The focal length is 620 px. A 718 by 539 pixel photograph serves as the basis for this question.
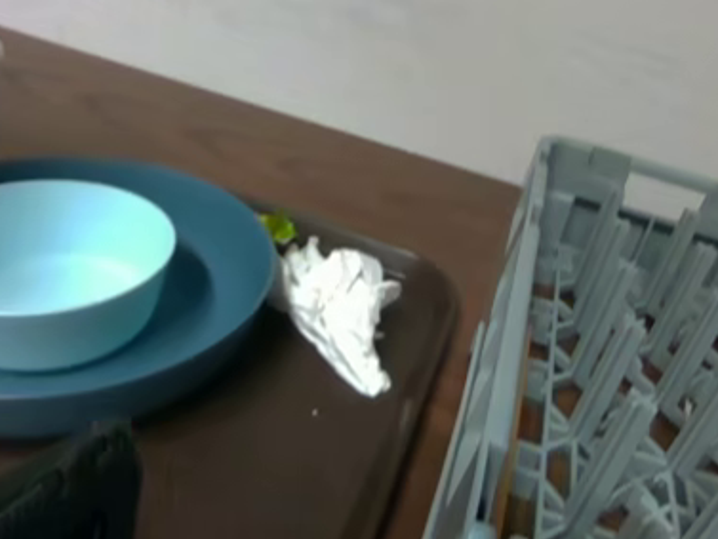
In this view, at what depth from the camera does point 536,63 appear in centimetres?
54.4

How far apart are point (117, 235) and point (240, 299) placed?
8.7cm

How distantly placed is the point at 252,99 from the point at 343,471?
0.469 m

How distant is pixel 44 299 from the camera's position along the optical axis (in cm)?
35.6

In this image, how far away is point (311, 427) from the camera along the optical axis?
0.313 m

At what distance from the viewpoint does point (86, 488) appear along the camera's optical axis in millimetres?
89

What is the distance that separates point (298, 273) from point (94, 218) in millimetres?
119

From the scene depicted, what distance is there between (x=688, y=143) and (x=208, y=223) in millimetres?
424

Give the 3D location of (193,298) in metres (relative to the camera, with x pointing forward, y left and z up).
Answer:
(0.370, 0.094, -0.016)

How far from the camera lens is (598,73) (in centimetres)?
52.8

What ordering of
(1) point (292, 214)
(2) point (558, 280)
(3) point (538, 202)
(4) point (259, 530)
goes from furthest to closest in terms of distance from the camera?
(1) point (292, 214), (2) point (558, 280), (3) point (538, 202), (4) point (259, 530)

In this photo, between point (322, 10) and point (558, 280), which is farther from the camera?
point (322, 10)

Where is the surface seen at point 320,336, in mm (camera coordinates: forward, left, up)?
(350, 20, -37)

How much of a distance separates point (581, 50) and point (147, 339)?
427mm

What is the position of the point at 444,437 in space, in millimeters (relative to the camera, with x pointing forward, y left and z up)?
(321, -45, -87)

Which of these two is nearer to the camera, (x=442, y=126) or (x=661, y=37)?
(x=661, y=37)

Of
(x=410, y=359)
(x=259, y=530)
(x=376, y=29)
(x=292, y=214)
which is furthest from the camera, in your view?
(x=376, y=29)

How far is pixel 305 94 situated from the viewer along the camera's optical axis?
0.636m

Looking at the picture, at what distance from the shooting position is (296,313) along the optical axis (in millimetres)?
361

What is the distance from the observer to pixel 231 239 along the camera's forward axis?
379 millimetres

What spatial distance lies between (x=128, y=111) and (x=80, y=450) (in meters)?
0.558

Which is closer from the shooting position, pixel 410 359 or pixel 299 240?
pixel 410 359

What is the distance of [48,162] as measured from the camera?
38.6 centimetres
